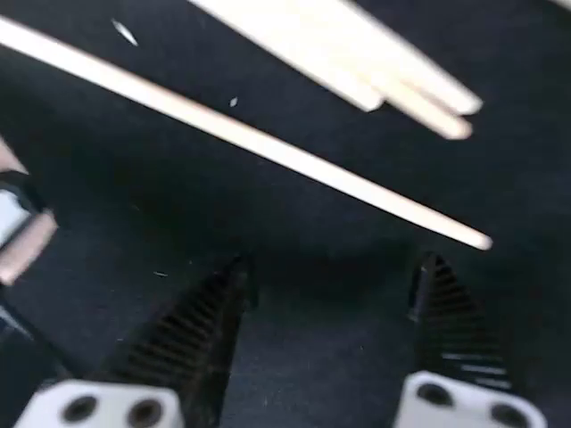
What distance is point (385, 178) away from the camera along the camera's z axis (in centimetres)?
11.4

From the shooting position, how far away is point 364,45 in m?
0.091

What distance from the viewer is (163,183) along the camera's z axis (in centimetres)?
12.5

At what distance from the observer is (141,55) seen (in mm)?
100

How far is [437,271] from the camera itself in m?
0.112

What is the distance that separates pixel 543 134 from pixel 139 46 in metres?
0.101

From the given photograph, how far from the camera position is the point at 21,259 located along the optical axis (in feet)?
0.519

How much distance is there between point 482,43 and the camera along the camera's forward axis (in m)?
0.089

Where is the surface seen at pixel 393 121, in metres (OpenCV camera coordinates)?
(0.028, -0.022, 0.103)

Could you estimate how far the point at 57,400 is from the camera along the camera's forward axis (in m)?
0.074

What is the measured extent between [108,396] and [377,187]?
0.270 ft

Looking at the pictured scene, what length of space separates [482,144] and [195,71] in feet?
0.246

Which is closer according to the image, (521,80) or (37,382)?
(521,80)

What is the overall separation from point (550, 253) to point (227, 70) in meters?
0.109

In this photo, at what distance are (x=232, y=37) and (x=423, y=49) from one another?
0.143 feet

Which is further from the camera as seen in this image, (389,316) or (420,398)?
(389,316)

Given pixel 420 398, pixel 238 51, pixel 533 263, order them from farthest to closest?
pixel 533 263, pixel 238 51, pixel 420 398

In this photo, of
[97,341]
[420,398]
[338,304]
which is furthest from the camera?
[97,341]

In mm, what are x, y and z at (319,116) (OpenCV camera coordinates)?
(10, -24, 104)

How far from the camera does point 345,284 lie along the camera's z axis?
14.4 cm

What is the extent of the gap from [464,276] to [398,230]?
3.0 cm

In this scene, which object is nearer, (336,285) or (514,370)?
(514,370)

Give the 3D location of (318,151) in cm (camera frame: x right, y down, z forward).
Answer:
(1.0, -1.6, 11.1)
